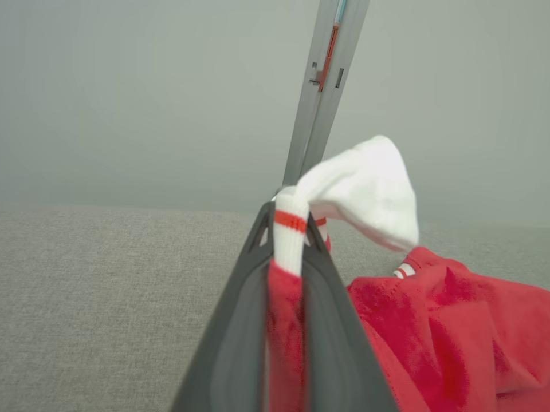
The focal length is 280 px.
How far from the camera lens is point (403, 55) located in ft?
1.607

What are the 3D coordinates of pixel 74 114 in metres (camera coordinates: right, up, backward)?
(-0.364, 0.168, -0.496)

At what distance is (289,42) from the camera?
46.1cm

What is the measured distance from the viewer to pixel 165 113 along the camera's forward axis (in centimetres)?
51.2

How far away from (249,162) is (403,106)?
330 millimetres

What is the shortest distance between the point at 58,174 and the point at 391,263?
63.7 centimetres

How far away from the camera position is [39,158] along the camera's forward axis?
539 millimetres

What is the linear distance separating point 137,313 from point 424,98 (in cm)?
59.9

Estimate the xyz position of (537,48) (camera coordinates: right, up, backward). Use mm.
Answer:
(510, 306, -500)

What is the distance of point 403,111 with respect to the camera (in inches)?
21.77

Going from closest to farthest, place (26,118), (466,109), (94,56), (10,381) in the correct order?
(10,381), (94,56), (26,118), (466,109)

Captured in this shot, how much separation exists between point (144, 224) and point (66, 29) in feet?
1.238

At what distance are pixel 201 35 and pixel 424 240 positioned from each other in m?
0.459

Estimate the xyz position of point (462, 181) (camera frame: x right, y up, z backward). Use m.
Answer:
(0.462, 0.062, -0.672)

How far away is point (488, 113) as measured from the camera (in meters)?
0.572

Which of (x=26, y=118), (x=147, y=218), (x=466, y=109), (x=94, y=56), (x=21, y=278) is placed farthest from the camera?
(x=466, y=109)

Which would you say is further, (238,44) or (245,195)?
(245,195)

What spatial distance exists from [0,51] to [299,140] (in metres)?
0.533

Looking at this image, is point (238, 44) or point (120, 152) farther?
point (120, 152)

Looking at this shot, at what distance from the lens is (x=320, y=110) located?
1.768 feet

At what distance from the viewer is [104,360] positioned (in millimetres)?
176

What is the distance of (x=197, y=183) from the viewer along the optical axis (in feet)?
1.992
